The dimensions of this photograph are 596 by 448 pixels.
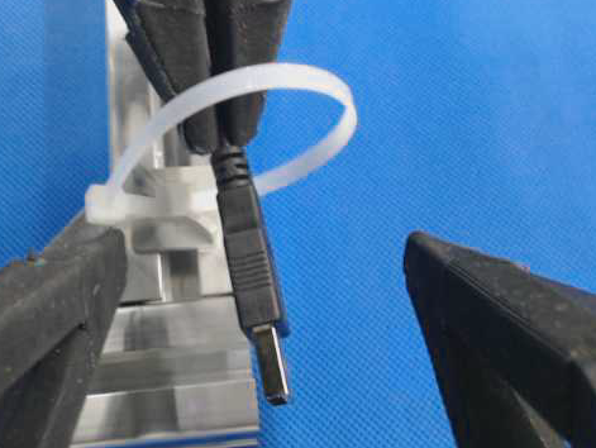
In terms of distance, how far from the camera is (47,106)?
0.220 meters

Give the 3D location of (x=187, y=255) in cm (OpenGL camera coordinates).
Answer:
(-2.4, -0.7, -17.3)

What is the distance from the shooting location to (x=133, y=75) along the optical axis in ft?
0.633

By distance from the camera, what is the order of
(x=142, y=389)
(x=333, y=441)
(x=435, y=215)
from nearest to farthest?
(x=142, y=389) < (x=333, y=441) < (x=435, y=215)

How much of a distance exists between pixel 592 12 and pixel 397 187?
89 millimetres

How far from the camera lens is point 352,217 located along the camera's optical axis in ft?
0.699

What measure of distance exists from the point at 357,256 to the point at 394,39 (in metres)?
0.070

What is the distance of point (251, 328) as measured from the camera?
13.4cm

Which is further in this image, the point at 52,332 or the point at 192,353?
the point at 192,353

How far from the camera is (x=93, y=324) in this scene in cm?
13.5

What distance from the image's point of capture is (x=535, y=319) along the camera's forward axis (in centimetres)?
9.9

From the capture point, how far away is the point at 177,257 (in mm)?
173

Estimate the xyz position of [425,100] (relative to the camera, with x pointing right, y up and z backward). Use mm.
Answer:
(36, 35, -231)

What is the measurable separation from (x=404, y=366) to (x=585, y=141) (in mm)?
85

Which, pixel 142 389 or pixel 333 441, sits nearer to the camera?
pixel 142 389

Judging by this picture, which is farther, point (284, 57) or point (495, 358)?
point (284, 57)

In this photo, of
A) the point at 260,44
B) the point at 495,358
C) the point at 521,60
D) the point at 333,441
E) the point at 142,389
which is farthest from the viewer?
the point at 521,60

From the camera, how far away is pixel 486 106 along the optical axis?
23.1 centimetres

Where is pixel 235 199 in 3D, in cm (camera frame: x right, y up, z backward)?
(-1.1, 0.4, -14.3)

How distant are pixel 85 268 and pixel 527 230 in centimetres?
13.0

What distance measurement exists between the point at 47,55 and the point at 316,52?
78mm

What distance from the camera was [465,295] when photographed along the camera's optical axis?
0.120 meters

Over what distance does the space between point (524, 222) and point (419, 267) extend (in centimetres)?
8.4
